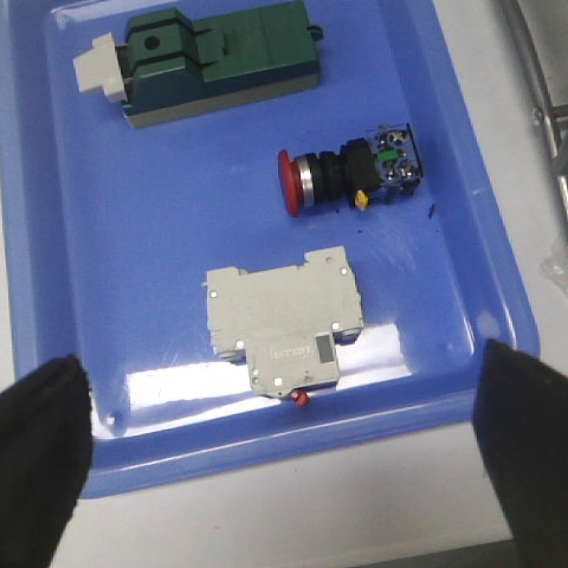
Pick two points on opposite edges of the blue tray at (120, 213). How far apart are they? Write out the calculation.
Physical size ≈ 26.7 cm
Edges: (7, 256), (481, 158)
Size in the image = sqrt((481 - 7)^2 + (256 - 158)^2) = 484 px
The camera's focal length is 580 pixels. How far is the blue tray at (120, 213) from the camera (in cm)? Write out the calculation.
Depth = focal length * physical size / size in the image = 580 * 26.7 / 484 = 32.0 cm
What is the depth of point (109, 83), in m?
0.334
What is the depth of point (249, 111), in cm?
36.8
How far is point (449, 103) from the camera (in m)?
0.332
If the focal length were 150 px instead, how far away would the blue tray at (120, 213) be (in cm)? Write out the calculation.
Depth = focal length * physical size / size in the image = 150 * 26.7 / 484 = 8.3 cm
